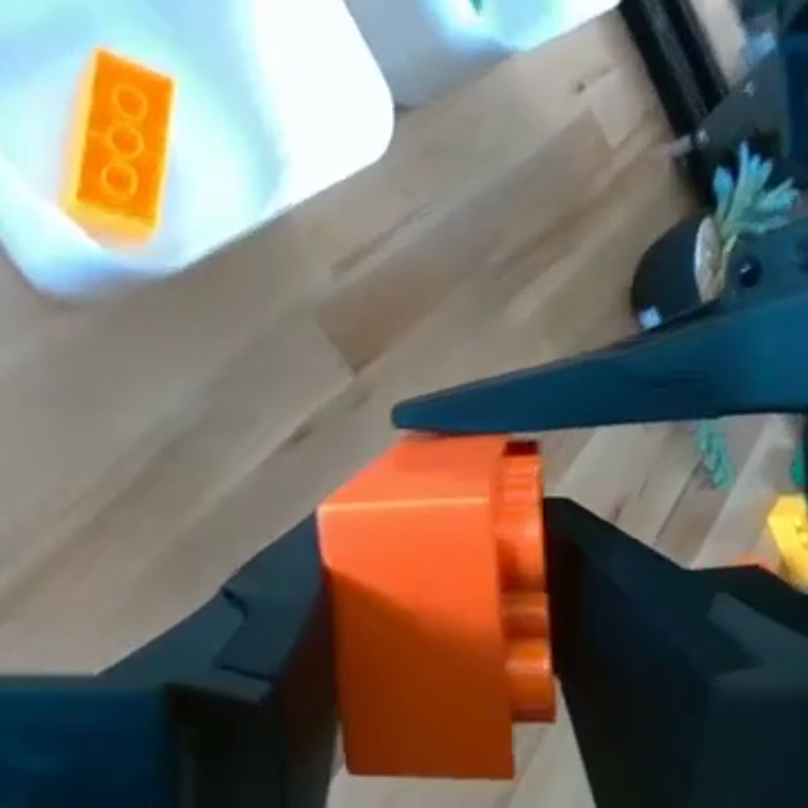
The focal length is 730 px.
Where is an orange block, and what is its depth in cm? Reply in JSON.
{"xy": [124, 99], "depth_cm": 27.4}
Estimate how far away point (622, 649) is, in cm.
7.8
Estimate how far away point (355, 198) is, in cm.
36.5
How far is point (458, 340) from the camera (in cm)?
39.5
